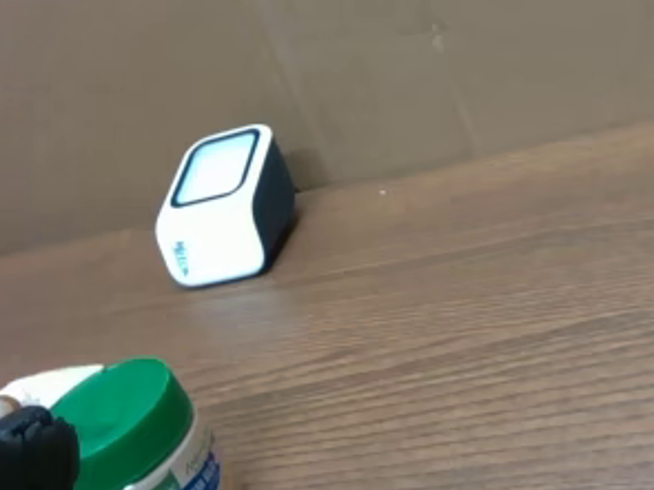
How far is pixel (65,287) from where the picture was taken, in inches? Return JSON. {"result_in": 29.4}
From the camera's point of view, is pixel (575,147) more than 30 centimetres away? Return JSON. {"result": true}
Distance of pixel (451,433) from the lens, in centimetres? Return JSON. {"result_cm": 36.2}
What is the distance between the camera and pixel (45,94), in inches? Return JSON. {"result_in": 31.1}
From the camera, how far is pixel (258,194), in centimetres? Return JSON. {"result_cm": 59.5}
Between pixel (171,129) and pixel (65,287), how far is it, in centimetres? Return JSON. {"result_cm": 18.2}
